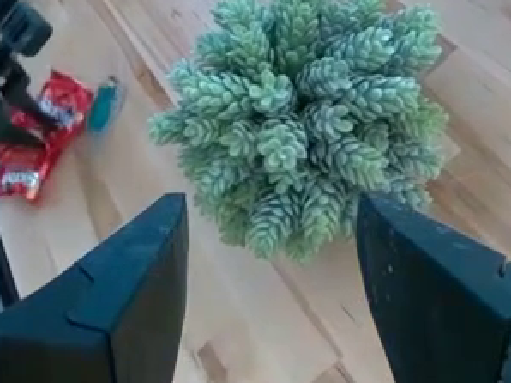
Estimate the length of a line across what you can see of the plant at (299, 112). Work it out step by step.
Physical size ≈ 13.6 cm
Opposite edges: (183, 61), (437, 174)
Size in the image = √((437 - 183)² + (174 - 61)²) = 278 px
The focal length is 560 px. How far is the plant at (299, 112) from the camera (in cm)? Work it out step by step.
Distance = focal length · physical size / size in the image = 560 · 13.6 / 278 = 27.4 cm
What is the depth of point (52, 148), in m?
0.53
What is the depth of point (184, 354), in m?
0.39
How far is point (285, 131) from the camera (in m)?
0.24
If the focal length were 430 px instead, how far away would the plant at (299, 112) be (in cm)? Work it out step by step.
Distance = focal length · physical size / size in the image = 430 · 13.6 / 278 = 21.0 cm
